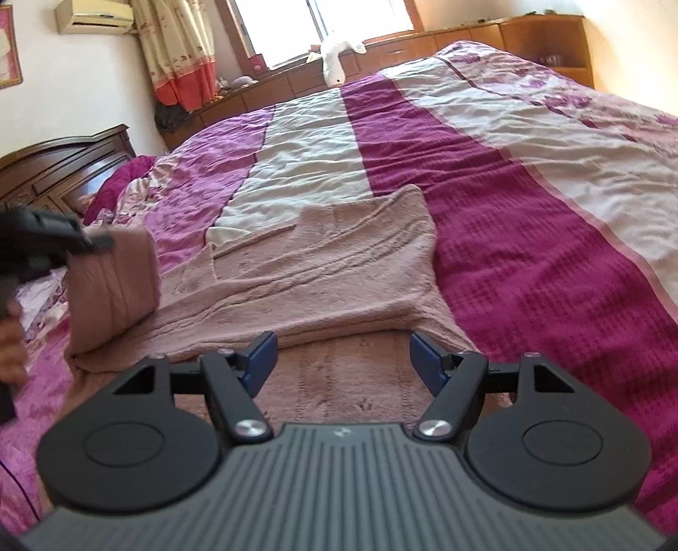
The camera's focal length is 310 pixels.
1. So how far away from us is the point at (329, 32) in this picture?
approx. 2.250m
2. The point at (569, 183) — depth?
approx. 0.273m
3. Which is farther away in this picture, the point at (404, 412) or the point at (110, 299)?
the point at (110, 299)
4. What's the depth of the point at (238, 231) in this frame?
approx. 0.458m
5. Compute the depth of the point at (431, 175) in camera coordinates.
approx. 0.387m
